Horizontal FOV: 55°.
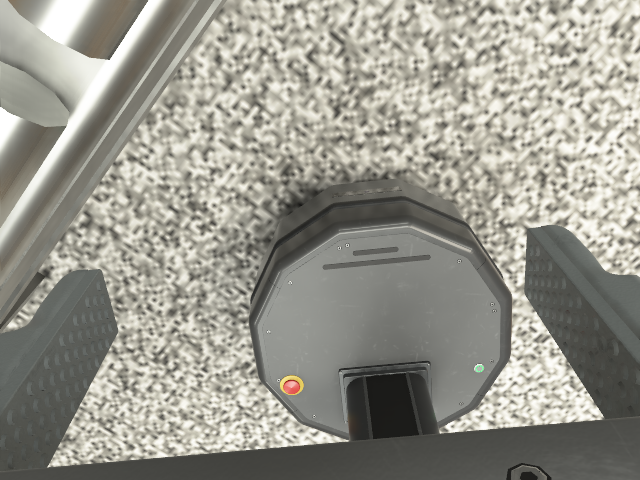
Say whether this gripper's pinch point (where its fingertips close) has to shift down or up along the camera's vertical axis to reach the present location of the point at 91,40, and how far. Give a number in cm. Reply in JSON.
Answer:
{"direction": "up", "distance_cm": 12.0}

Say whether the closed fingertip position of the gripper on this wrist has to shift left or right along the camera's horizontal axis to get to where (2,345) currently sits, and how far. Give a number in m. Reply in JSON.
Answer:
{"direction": "left", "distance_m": 0.066}

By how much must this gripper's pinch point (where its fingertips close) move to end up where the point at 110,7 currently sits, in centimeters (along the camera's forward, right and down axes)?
(16.2, -11.1, -13.5)

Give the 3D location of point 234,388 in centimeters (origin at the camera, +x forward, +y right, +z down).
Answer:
(154.1, -21.6, 37.5)

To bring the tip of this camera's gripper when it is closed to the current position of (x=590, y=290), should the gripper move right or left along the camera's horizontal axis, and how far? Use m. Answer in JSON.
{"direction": "right", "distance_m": 0.057}

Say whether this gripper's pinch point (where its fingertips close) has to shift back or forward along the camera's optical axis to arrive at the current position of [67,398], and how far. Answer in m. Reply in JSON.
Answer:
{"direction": "back", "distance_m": 0.029}

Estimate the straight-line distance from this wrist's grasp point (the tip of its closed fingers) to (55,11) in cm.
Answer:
24.3

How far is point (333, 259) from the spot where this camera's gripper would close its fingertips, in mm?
947

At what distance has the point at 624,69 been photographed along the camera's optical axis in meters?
1.231

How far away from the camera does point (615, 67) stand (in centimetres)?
122.9

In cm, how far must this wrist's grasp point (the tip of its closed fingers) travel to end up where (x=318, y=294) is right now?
97.9

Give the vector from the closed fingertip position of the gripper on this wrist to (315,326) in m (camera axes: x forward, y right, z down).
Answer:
(1.003, -0.008, 0.154)

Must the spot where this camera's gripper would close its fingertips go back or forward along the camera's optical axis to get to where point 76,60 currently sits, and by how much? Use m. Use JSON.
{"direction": "forward", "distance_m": 0.228}

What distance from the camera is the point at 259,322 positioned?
1.163 meters

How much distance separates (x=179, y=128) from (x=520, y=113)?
708mm

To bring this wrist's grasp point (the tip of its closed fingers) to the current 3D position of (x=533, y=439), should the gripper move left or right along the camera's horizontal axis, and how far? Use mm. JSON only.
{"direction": "right", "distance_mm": 26}

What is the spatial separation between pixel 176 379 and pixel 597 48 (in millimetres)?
1208

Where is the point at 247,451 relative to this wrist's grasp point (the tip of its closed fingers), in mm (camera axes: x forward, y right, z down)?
(-88, -8, 15)

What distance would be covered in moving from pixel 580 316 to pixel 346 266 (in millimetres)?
989

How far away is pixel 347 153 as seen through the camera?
1295 millimetres
